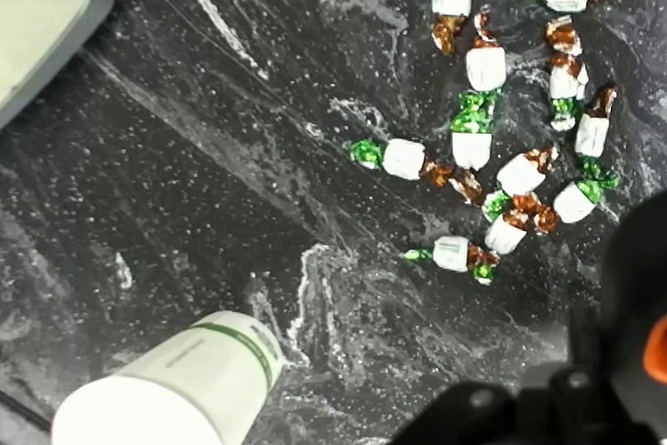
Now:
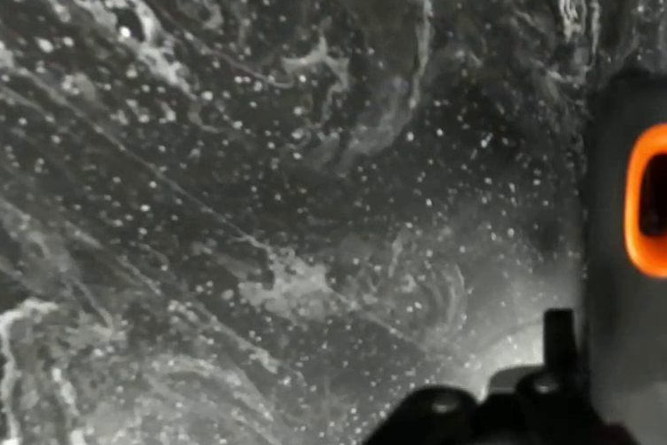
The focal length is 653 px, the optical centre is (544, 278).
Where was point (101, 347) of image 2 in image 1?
[346, 267]
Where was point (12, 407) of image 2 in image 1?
[303, 300]
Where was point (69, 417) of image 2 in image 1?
[328, 305]
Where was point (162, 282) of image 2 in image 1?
[375, 233]
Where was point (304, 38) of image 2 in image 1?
[440, 119]
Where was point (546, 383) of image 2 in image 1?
on the gripper
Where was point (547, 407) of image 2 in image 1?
on the gripper
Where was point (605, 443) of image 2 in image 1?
on the gripper
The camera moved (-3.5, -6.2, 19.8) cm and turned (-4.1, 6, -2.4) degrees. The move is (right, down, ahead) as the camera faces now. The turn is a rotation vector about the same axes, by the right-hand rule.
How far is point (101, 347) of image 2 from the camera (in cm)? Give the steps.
Same point in image 1: (346, 267)
Lens distortion: small
Corrected for the turn = (346, 267) rotated by (4.1, -6, 2.4) degrees = (269, 209)
Shift in x = 269 - 101 = 168 px
Pixels from centre = 269 - 544 = -275 px
Depth = (focal length * move right - pixels from centre * move ahead) / shift = (653 * (-3.5) - (-275) * 19.8) / 168 = (-2285.5 - (-5445)) / 168 = 3159.5 / 168 = 18.8 cm
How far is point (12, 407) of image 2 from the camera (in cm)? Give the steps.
Same point in image 1: (303, 300)
Lens distortion: small
Corrected for the turn = (303, 300) rotated by (4.1, -6, 2.4) degrees = (222, 241)
Shift in x = 222 - 12 = 210 px
Pixels from centre = 222 - 544 = -322 px
Depth = (focal length * move right - pixels from centre * move ahead) / shift = (653 * (-3.5) - (-322) * 19.8) / 210 = (-2285.5 - (-6375.6)) / 210 = 4090.1 / 210 = 19.5 cm
